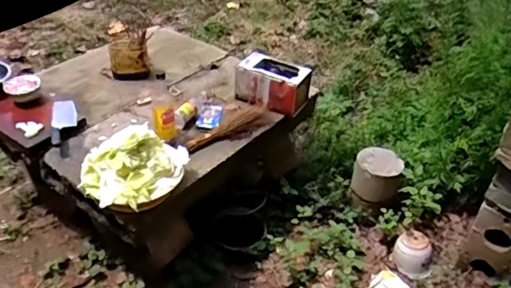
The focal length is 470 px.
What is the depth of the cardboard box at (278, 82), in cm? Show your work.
Edges: (235, 72), (308, 96)
Actual size ≈ 31.1 cm
Size in pixels = √((308 − 235)² + (96 − 72)²) = 77 px
Distance = focal length × actual size / size in pixels = 470 × 31.1 / 77 = 189.8 cm
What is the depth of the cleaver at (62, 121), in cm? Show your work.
Edges: (59, 100), (59, 144)
Actual size ≈ 15.5 cm
Size in pixels = 144 − 100 = 44 px
Distance = focal length × actual size / size in pixels = 470 × 15.5 / 44 = 165.6 cm
